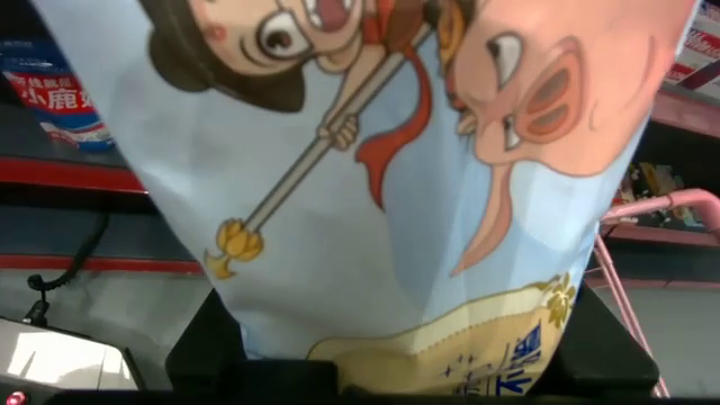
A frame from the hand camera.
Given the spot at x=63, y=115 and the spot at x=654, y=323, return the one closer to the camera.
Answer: The spot at x=63, y=115
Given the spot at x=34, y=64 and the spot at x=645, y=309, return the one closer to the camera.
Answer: The spot at x=34, y=64
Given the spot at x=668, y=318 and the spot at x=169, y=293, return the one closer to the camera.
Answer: The spot at x=169, y=293
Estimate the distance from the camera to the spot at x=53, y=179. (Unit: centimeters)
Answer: 60 cm
